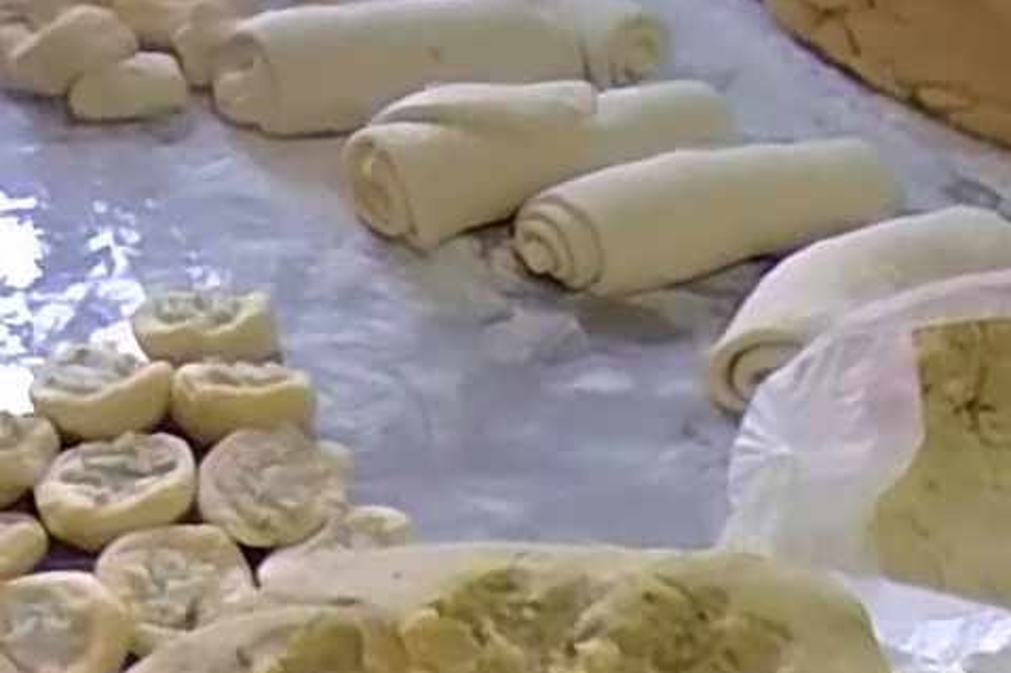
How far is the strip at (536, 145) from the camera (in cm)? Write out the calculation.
Edges: (353, 210), (708, 84)
Actual size ≈ 17.8 cm
Size in pixels = √((708 - 353)² + (210 - 84)²) = 377 px
Focal length ≈ 1400 px
Distance = focal length × actual size / size in pixels = 1400 × 17.8 / 377 = 66.1 cm
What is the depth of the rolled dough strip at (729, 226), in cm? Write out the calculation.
Edges: (517, 258), (884, 162)
Actual size ≈ 17.5 cm
Size in pixels = √((884 - 517)² + (258 - 162)²) = 379 px
Distance = focal length × actual size / size in pixels = 1400 × 17.5 / 379 = 64.6 cm
